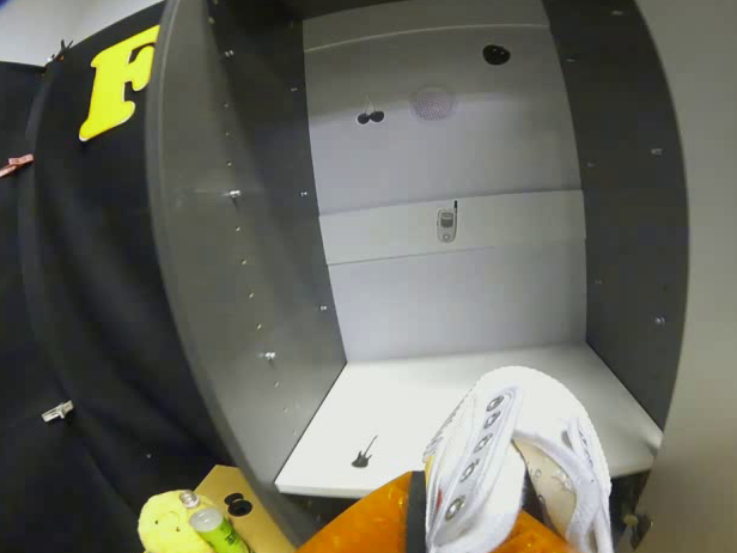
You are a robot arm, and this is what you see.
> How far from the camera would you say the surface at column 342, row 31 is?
45.5 cm
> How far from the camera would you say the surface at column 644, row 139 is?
24.6 cm
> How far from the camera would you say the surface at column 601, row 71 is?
28.9 cm
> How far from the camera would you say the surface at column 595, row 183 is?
37.9 cm
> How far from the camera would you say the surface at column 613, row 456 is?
23.8 cm
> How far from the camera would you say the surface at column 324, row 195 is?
51.8 cm
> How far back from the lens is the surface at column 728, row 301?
15.3 cm
